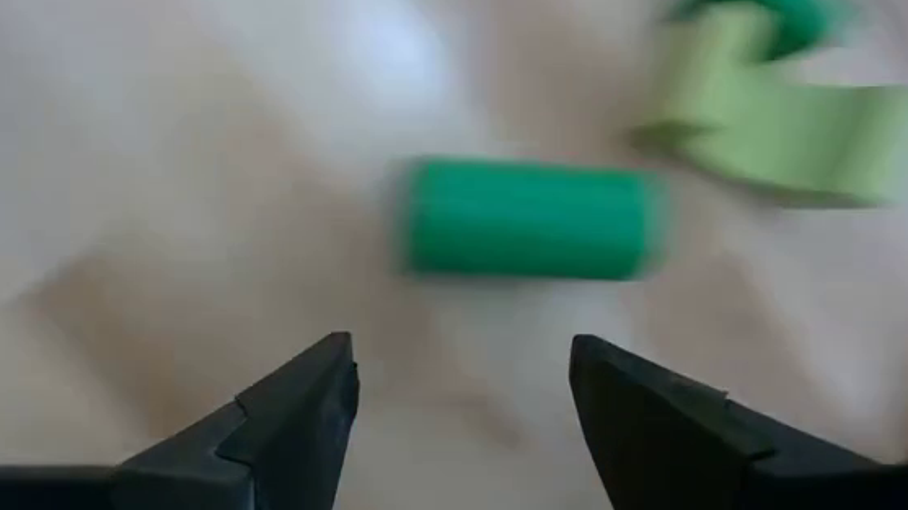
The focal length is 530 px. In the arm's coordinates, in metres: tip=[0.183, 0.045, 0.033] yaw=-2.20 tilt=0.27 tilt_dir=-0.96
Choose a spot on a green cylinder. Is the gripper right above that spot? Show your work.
Green cylinder: at (528, 217)
Where the gripper would land: (444, 316)
Offset right in the picture ≈ 0.015 m
Offset up in the picture ≈ 0.028 m
Picture right, in the arm's axes = (cos(yaw), sin(yaw)) = (cos(-2.20), sin(-2.20)) = (-0.589, -0.808)
Picture up, in the arm's axes = (-sin(yaw), cos(yaw)) = (0.808, -0.589)
Move = offset right × picture right + offset up × picture up = 0.015 × (-0.589, -0.808) + 0.028 × (0.808, -0.589) = (0.014, -0.029) m
New position = tip + move = (0.183, 0.045) + (0.014, -0.029) = (0.197, 0.016) m
Length of the move = √(0.014² + (-0.029)²) = 0.032 m
Lined up (within 0.02 m)? 0.032 ≥ 0.02, so no
